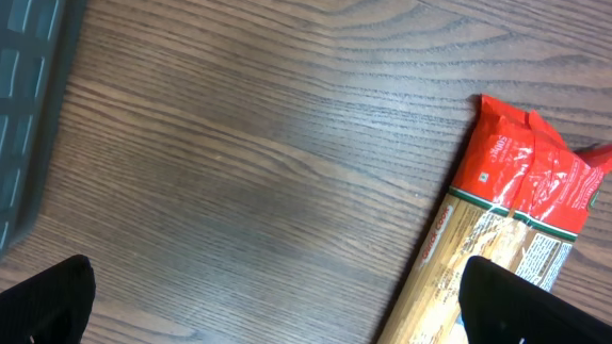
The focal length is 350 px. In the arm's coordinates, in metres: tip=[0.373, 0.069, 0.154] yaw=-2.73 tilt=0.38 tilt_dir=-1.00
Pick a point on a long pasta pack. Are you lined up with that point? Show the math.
Long pasta pack: at (518, 201)
Going straight down, the gripper lands at: (284, 182)
Offset right in the image ≈ 0.150 m
Offset up in the image ≈ -0.004 m
Image right, in the arm's axes = (cos(yaw), sin(yaw)) = (cos(-2.73), sin(-2.73)) = (-0.916, -0.400)
Image up, in the arm's axes = (-sin(yaw), cos(yaw)) = (0.400, -0.916)
Move = offset right · image right + offset up · image up = 0.150 · (-0.916, -0.400) + (-0.004) · (0.400, -0.916) = (-0.139, -0.056) m
New position = tip + move = (0.373, 0.069) + (-0.139, -0.056) = (0.234, 0.013) m
Length of the move = √((-0.139)² + (-0.056)²) = 0.150 m
Lined up (within 0.02 m)? 0.150 ≥ 0.02, so no
